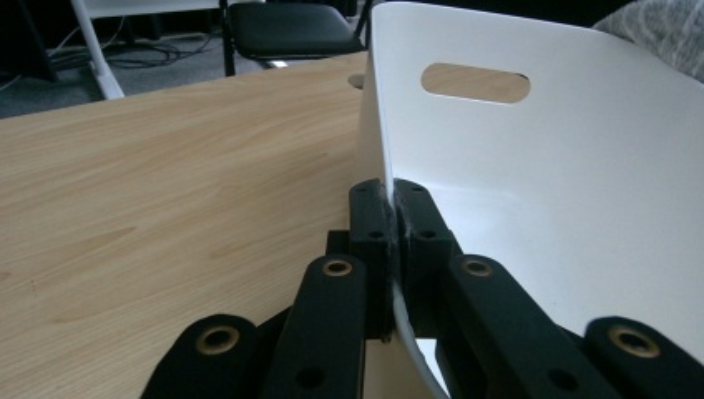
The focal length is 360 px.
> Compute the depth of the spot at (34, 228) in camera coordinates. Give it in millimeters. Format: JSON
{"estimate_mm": 249}
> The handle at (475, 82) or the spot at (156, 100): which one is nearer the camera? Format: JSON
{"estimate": "spot at (156, 100)"}
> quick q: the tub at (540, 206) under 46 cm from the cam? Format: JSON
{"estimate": true}
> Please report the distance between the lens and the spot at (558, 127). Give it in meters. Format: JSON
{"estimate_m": 0.284}
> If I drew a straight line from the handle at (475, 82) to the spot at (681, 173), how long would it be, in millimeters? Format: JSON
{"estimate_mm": 346}
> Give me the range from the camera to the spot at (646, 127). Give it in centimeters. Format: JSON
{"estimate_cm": 23.7}
